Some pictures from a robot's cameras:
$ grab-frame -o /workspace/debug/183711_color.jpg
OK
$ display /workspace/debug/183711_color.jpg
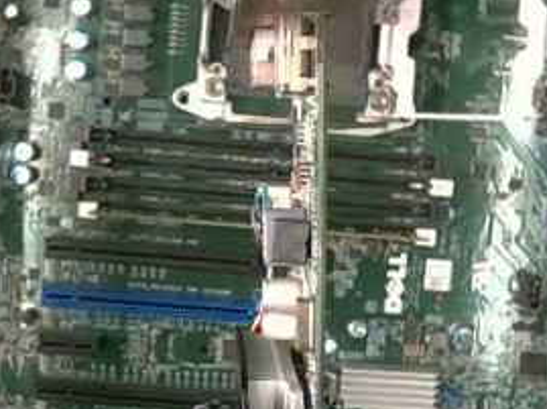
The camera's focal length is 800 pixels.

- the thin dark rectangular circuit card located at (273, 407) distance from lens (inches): 5.8
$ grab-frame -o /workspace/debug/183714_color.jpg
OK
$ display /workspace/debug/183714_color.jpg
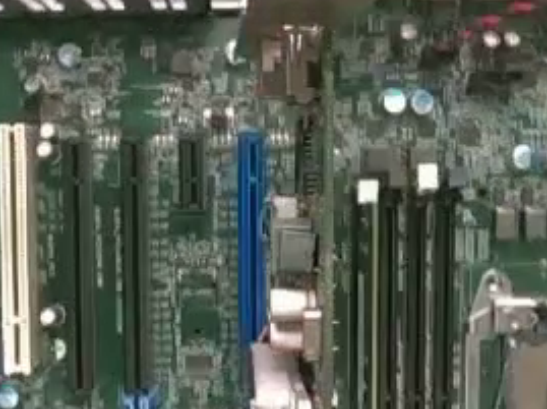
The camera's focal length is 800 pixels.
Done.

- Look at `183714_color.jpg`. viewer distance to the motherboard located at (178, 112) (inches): 11.2
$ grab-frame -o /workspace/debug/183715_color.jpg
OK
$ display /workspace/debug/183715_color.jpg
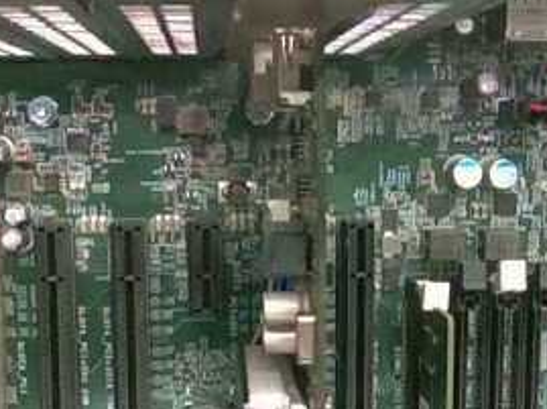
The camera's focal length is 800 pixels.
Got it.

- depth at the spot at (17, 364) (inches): 8.6
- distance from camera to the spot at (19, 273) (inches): 8.5
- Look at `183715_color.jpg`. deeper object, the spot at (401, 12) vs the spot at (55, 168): spot at (55, 168)
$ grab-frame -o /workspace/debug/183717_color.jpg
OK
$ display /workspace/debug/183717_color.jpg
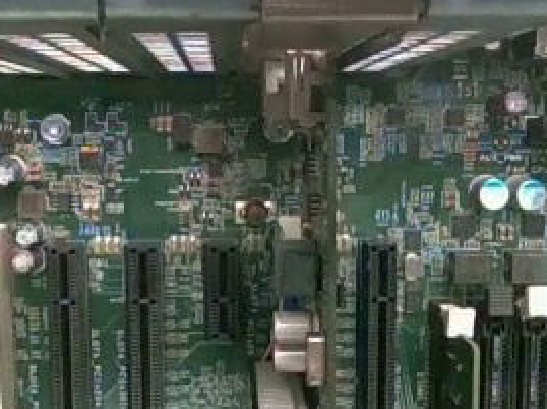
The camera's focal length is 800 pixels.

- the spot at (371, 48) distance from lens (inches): 5.6
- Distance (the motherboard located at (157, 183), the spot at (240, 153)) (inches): 0.9
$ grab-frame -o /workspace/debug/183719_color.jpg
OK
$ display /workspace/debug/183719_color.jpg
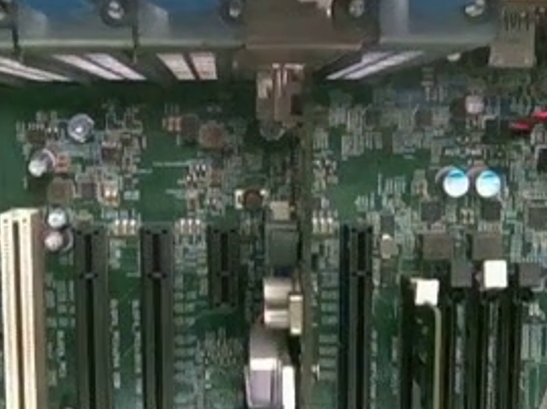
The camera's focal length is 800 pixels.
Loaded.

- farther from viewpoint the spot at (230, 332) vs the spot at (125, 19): spot at (230, 332)
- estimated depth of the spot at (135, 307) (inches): 9.8
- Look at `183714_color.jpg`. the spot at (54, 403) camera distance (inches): 11.2
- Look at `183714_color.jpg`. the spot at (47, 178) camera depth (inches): 11.1
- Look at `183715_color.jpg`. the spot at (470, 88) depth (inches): 8.7
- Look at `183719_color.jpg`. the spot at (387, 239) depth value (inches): 9.9
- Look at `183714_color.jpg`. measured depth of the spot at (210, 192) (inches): 11.2
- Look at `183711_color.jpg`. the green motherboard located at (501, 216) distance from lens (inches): 13.7
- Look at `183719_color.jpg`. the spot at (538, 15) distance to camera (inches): 9.2
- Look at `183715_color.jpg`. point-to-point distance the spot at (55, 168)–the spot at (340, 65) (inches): 3.2
